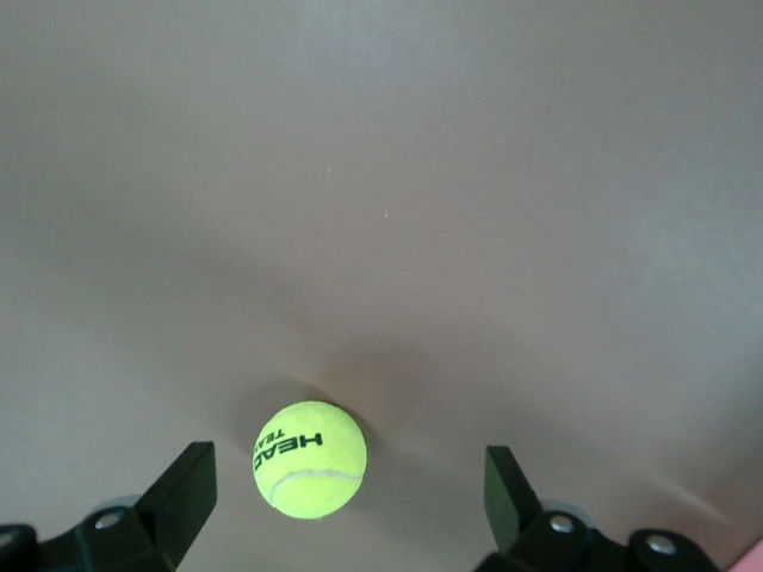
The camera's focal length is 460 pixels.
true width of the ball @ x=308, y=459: 6cm.
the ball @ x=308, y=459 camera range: 24cm.
